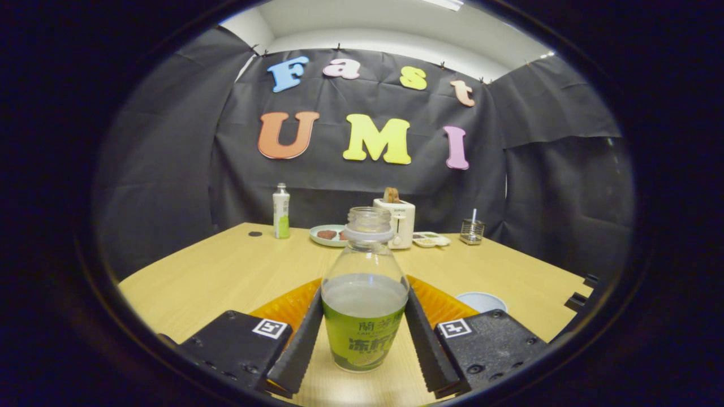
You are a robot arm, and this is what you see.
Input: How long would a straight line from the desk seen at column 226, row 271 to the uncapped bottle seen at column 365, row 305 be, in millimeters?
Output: 346
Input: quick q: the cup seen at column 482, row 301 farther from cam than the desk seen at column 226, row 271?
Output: no
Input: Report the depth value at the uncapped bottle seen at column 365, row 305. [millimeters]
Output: 94
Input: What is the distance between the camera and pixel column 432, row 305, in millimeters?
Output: 94
